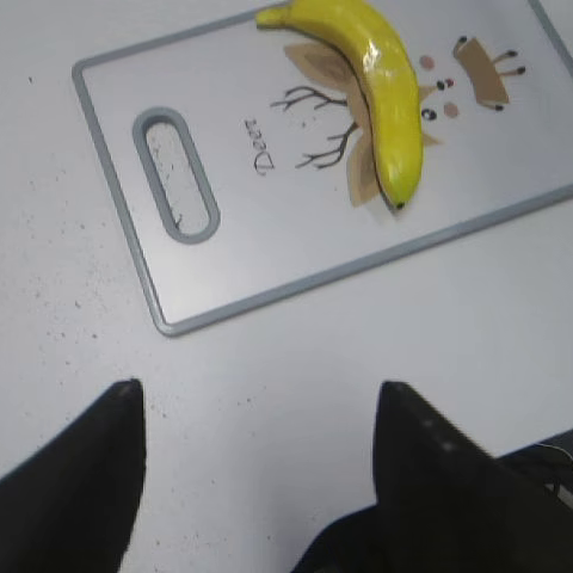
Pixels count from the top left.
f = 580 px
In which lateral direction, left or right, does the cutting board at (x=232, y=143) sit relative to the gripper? left
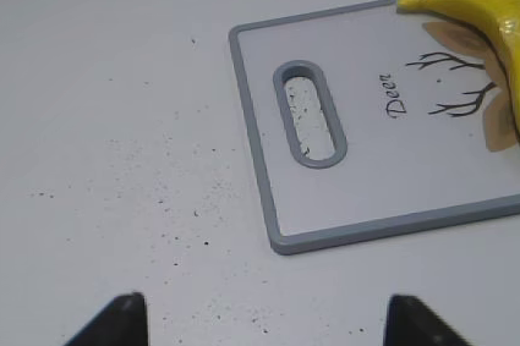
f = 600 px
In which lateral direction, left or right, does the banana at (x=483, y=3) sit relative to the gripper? right
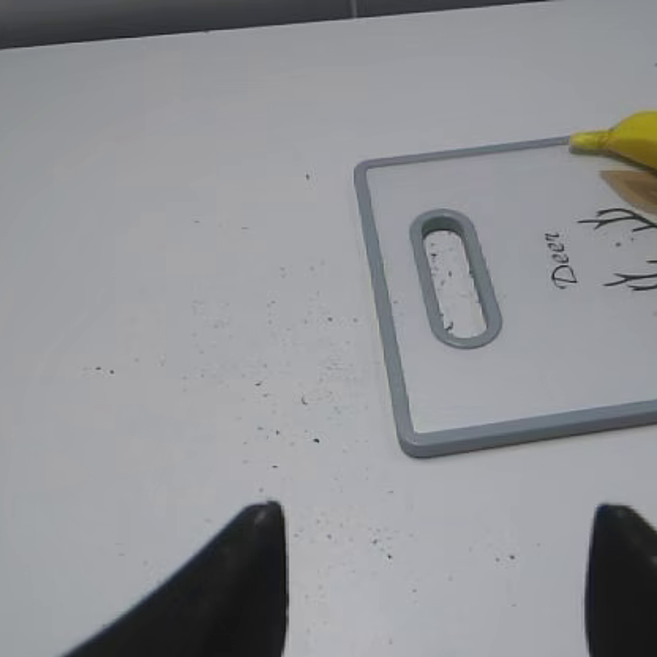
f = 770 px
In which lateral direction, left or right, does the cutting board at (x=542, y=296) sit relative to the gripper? right
